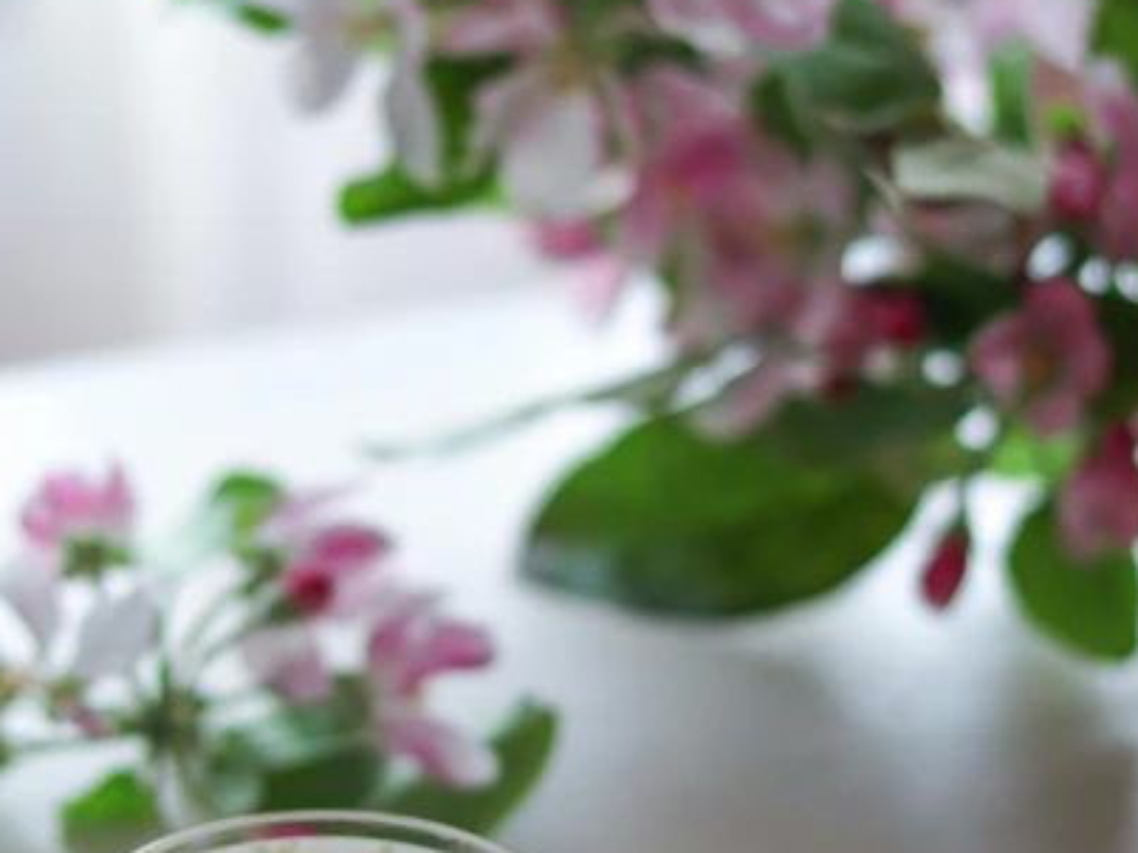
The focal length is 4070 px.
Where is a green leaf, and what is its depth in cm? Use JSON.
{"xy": [710, 523], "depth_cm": 103.8}
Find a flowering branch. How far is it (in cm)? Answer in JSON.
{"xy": [187, 673], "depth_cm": 92.1}
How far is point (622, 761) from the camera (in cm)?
99.0
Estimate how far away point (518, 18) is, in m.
0.94
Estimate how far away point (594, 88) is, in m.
0.95
